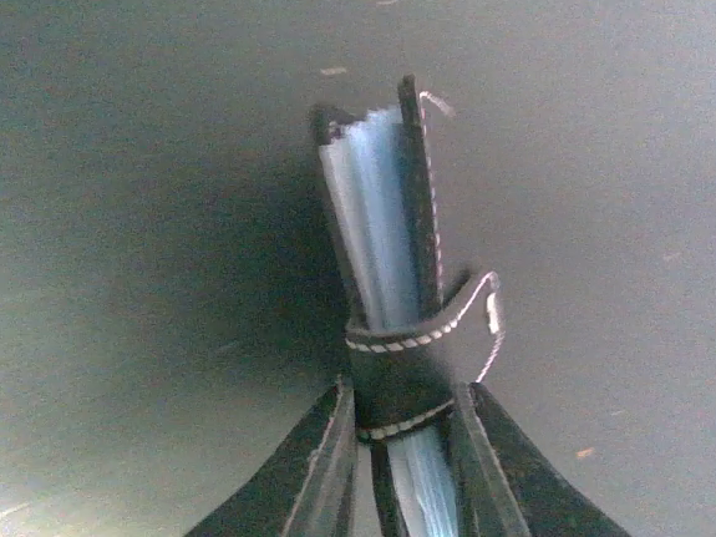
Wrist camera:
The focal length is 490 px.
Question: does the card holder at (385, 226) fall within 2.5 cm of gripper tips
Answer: No.

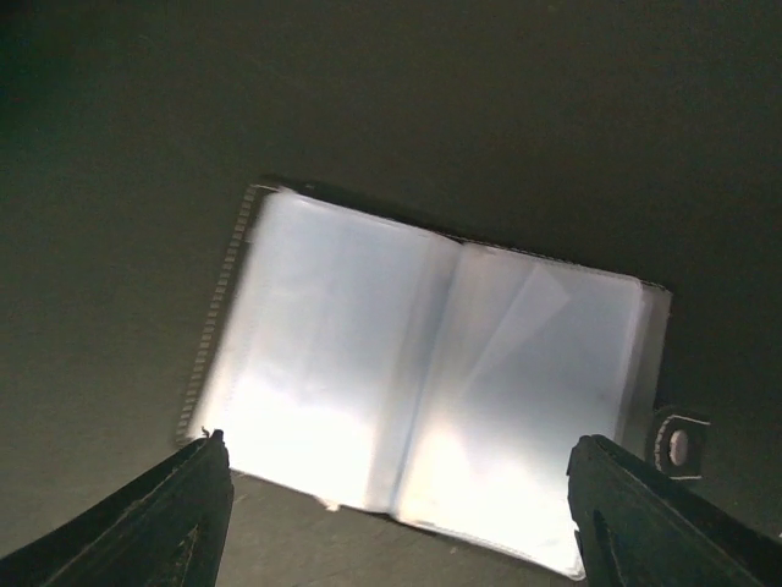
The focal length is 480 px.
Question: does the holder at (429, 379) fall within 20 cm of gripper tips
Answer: Yes.

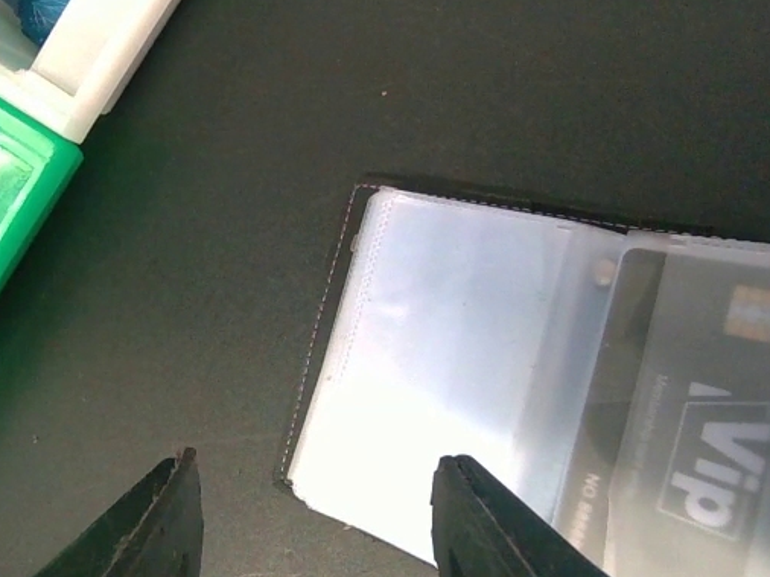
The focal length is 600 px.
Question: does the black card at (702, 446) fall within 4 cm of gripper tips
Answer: No.

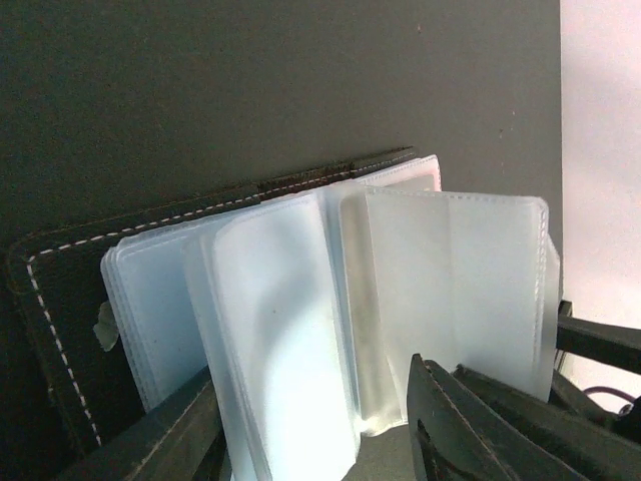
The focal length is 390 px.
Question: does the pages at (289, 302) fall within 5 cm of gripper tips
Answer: Yes.

